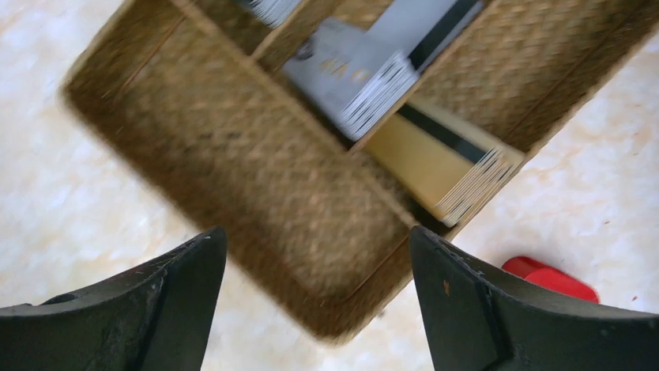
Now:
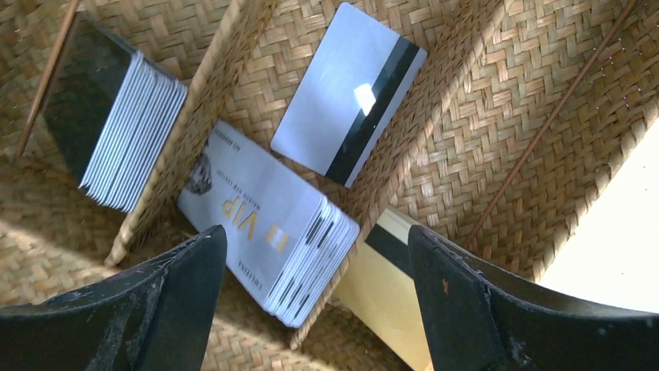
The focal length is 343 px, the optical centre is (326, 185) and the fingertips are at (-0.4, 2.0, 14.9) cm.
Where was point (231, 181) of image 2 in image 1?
[329, 50]
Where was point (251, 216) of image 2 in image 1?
[342, 66]
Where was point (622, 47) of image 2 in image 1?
[628, 27]
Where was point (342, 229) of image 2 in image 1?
[406, 74]
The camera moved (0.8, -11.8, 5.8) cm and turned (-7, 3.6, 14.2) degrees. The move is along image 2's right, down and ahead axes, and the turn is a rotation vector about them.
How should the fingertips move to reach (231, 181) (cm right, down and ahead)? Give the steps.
Match in image 1: (329, 50)
Lens distortion: small
With the camera's turn undone = (329, 50) rotated by (7, -3.6, -14.2) degrees = (266, 5)
Parallax in y = 5 - 181 = -176 px
Pixels from centre = 5 - 185 = -180 px
Depth = (focal length · move down - pixels from centre · move ahead) / parallax = (343 · (-11.8) - (-180) · 5.8) / (-176) = (-4047.4 - (-1044)) / (-176) = -3003.4 / (-176) = 17.1 cm
Right of the camera = (x - centre x) · depth / focal length = (231 - 326) · 17.1 / 343 = -4.7 cm
Down from the camera = (y - centre y) · depth / focal length = (181 - 185) · 17.1 / 343 = -0.2 cm
From the fingertips = (right, down, depth) - fingertips = (-4.7, -0.2, 17.1) - (-0.4, 2.0, 14.9) = (-4.3, -2.2, 2.2) cm
Between the fingers? no
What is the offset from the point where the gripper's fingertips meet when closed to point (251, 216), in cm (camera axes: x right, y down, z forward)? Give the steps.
Match in image 1: (342, 66)
Lens distortion: small
With the camera's turn undone = (342, 66) rotated by (7, -3.6, -14.2) degrees = (284, 19)
Parallax in y = 19 - 216 = -197 px
Pixels from centre = 19 - 185 = -166 px
Depth = (focal length · move down - pixels from centre · move ahead) / parallax = (343 · (-11.8) - (-166) · 5.8) / (-197) = (-4047.4 - (-962.8)) / (-197) = -3084.6 / (-197) = 15.7 cm
Right of the camera = (x - centre x) · depth / focal length = (251 - 326) · 15.7 / 343 = -3.4 cm
Down from the camera = (y - centre y) · depth / focal length = (216 - 185) · 15.7 / 343 = 1.4 cm
From the fingertips = (right, down, depth) - fingertips = (-3.4, 1.4, 15.7) - (-0.4, 2.0, 14.9) = (-3.0, -0.6, 0.8) cm
Between the fingers? maybe
